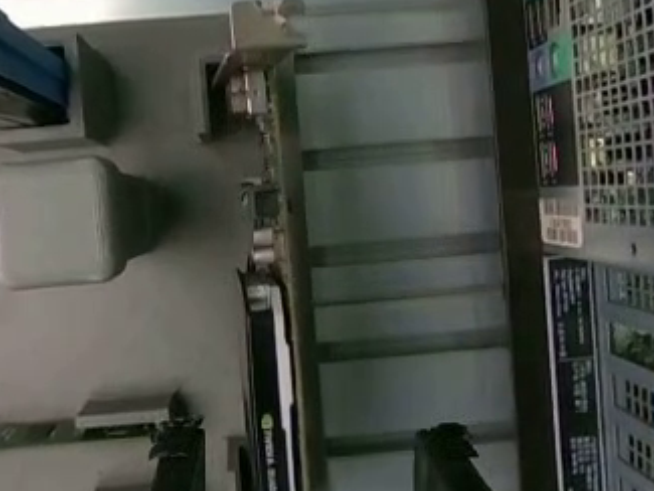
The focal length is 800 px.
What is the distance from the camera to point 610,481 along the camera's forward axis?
322 mm

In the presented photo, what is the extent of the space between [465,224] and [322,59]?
0.09 m

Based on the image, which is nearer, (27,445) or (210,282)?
(27,445)

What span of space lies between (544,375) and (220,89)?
0.17m

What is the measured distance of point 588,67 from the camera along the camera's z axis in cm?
26.3

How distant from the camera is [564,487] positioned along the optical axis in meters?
0.32

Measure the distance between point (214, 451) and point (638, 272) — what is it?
0.579 ft

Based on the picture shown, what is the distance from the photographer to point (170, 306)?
319 mm

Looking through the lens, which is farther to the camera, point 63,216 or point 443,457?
point 63,216

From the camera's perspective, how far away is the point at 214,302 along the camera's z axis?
12.61 inches

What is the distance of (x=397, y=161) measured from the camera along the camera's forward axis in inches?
12.87

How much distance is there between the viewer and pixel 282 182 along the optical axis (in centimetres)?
24.2

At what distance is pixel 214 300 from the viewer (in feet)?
1.05

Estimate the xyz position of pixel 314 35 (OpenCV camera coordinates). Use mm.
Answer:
(-5, -86, 321)

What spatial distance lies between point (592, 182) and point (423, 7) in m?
0.10

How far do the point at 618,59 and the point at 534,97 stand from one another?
2.68 inches

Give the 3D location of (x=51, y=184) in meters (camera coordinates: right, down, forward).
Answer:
(-0.062, -0.014, 0.173)

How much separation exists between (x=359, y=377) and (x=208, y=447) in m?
0.07

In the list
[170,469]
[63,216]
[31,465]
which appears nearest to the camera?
[170,469]

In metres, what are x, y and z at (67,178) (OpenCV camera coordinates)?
(-0.058, -0.015, 0.174)

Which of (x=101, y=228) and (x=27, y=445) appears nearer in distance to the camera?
(x=101, y=228)

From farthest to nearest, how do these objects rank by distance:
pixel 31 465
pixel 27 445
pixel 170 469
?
pixel 31 465, pixel 27 445, pixel 170 469

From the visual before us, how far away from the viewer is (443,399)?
0.34 meters
